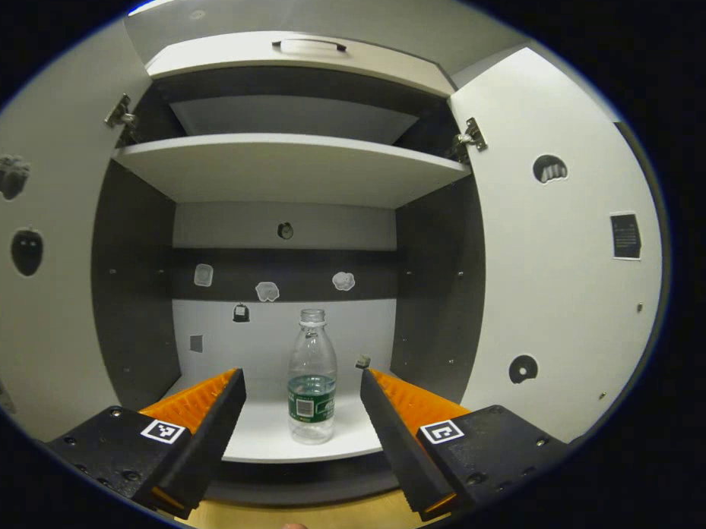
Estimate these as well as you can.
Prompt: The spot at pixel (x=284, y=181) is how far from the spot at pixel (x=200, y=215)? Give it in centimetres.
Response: Approx. 21.2 cm

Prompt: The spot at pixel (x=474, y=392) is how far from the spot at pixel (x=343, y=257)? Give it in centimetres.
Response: Approx. 37.1 cm

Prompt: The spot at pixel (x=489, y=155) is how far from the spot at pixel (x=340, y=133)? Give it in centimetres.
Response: Approx. 32.2 cm

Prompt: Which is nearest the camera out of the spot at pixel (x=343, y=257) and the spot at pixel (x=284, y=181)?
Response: The spot at pixel (x=284, y=181)

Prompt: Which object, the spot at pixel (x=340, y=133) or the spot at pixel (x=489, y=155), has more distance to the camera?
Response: The spot at pixel (x=340, y=133)

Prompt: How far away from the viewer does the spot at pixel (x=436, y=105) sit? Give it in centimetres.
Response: Approx. 31.7 cm

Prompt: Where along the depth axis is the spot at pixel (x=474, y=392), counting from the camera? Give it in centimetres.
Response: Approx. 25.4 cm

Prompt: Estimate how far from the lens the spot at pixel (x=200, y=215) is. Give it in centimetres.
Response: Approx. 40.9 cm

